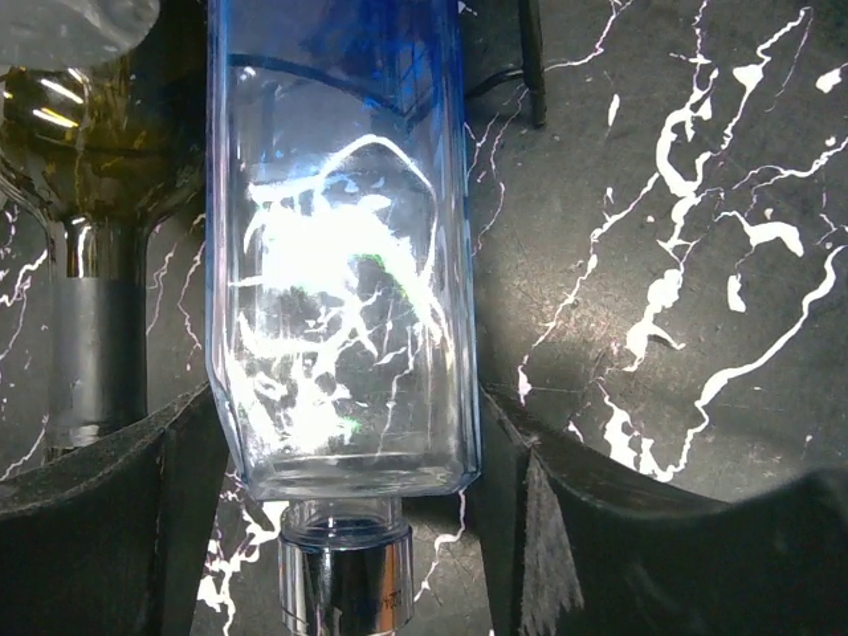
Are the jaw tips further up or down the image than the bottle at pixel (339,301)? Down
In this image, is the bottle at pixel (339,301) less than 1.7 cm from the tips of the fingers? No
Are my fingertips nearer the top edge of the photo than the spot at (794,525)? Yes
